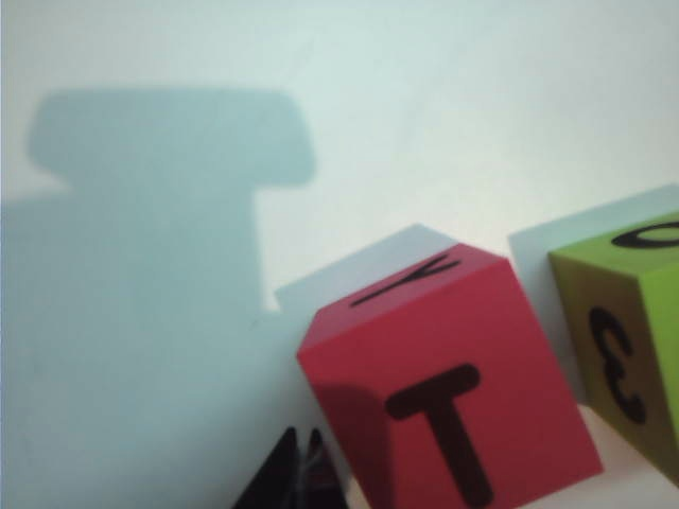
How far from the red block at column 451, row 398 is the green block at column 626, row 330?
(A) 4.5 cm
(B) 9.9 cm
A
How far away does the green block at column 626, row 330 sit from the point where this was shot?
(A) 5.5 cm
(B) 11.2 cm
B
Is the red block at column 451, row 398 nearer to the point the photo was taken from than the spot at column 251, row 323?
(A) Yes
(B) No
A
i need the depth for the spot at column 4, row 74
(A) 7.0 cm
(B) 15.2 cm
B
